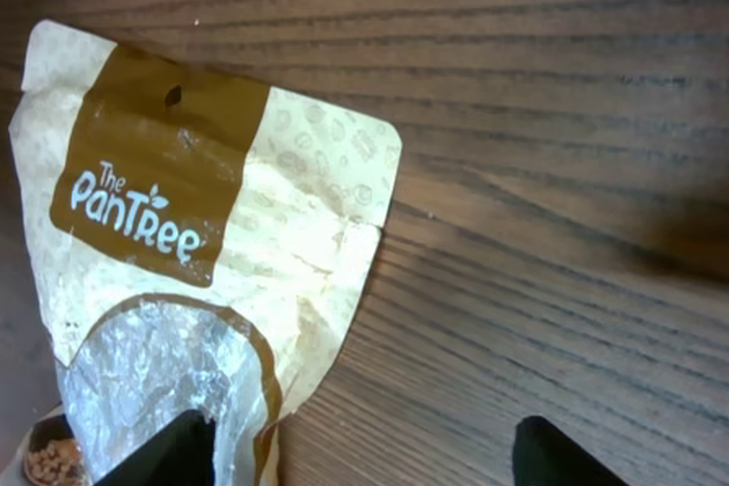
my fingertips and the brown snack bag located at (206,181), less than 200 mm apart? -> Yes
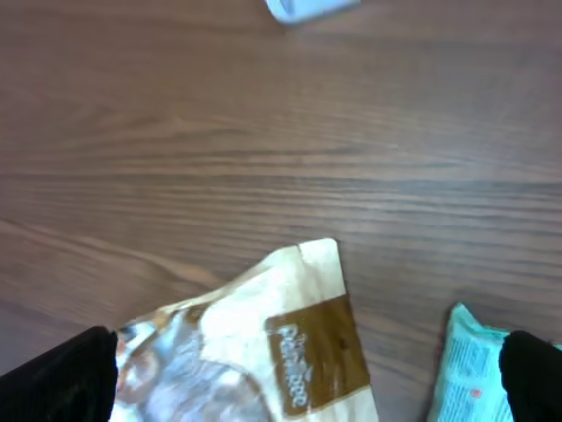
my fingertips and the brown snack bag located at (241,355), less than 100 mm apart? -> No
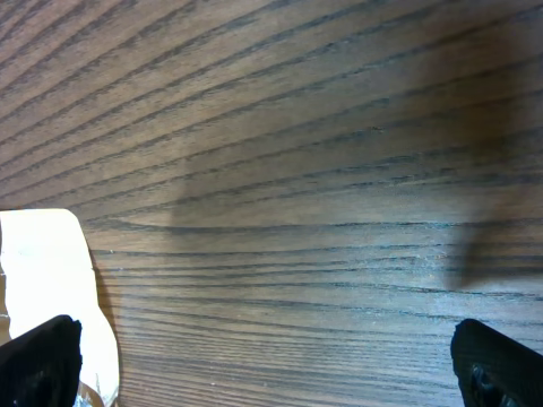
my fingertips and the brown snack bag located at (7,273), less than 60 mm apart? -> No
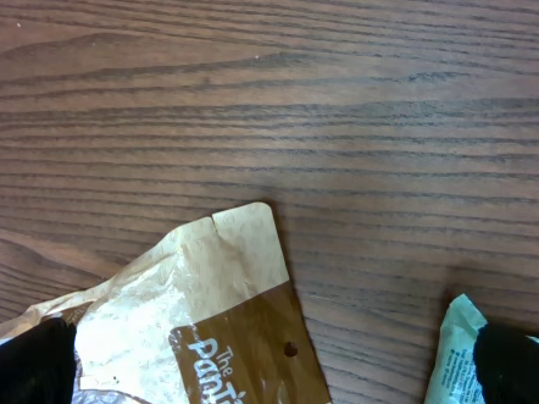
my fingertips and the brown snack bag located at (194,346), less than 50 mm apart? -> No
